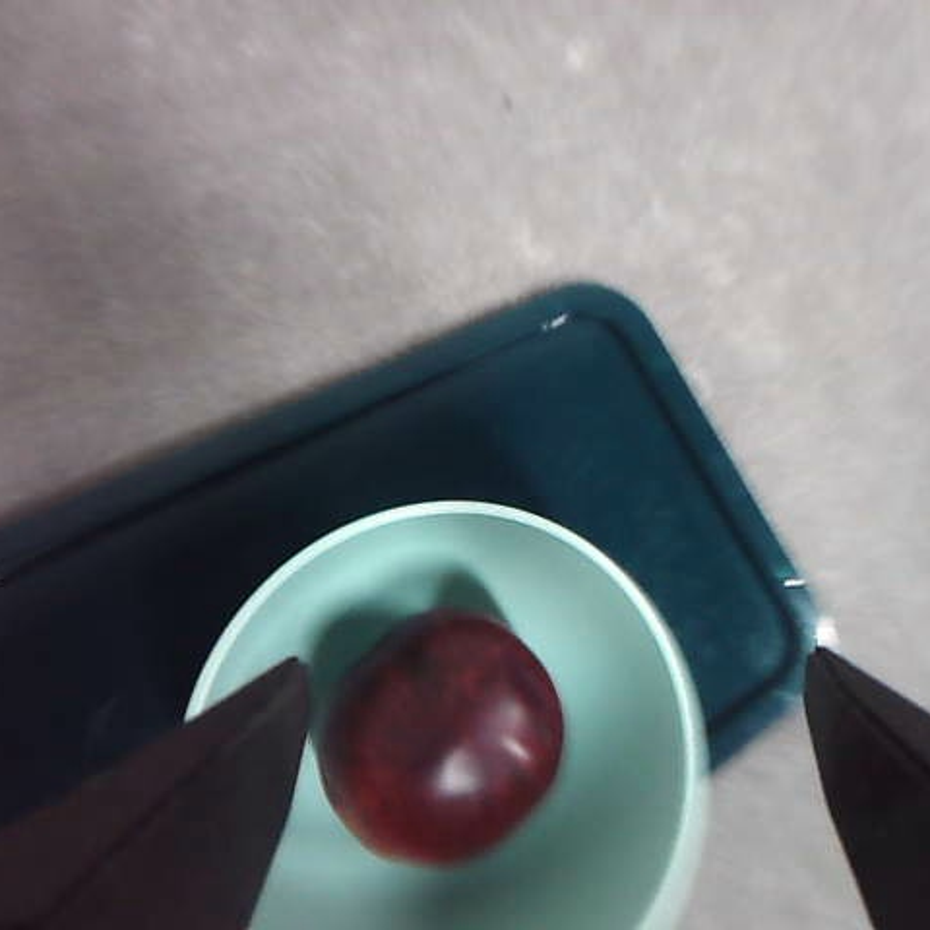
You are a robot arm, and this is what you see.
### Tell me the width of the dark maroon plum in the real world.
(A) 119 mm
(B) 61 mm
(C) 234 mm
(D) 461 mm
(B)

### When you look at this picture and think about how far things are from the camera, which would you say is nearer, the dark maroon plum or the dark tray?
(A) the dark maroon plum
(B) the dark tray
(A)

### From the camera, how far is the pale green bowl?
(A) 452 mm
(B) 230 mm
(B)

